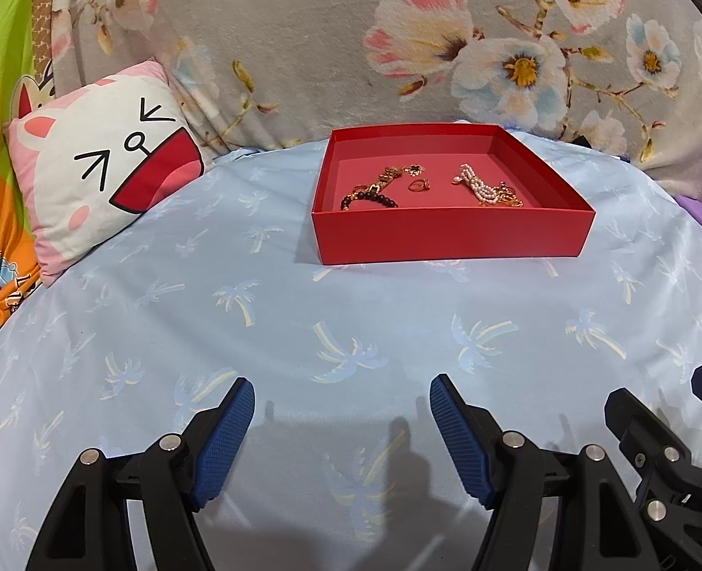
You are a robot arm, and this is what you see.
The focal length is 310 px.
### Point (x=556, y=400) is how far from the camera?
0.13 metres.

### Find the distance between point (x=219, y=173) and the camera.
0.41 metres.

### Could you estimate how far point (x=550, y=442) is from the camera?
0.11 metres.

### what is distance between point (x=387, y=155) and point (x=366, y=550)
0.43 metres.

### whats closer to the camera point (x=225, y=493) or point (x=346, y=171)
Point (x=225, y=493).

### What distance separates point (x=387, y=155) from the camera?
0.40 metres.

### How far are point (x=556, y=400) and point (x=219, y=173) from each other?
0.48 metres.

